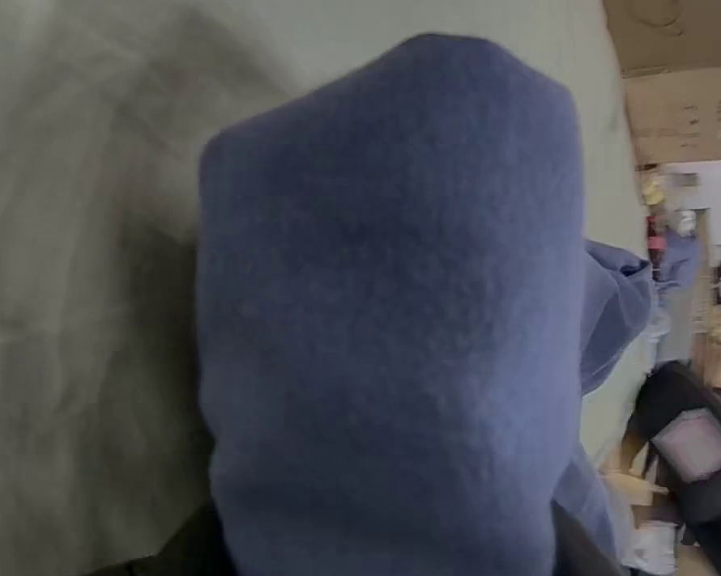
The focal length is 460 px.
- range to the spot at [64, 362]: 7.0 centimeters
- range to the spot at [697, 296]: 151.4 centimeters
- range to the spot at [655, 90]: 69.3 centimeters
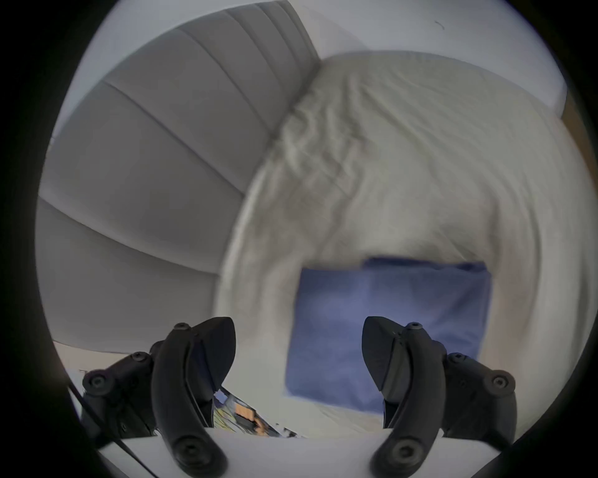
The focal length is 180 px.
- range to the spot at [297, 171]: 29.9 centimeters
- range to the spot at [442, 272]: 15.8 centimeters
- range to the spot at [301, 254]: 24.3 centimeters
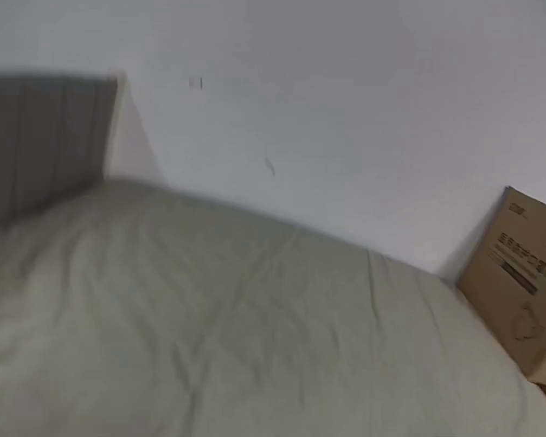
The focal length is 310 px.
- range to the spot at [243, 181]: 109.8 centimeters
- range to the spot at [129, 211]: 75.9 centimeters
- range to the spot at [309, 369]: 42.9 centimeters
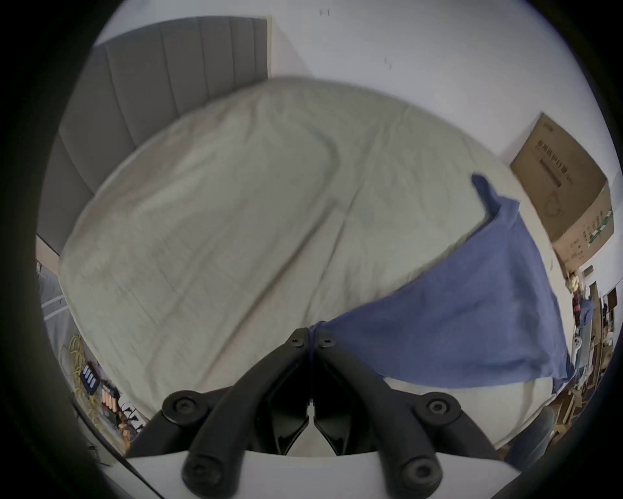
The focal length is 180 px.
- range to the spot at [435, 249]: 20.2 centimeters
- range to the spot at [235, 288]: 16.1 centimeters
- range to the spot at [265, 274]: 17.1 centimeters
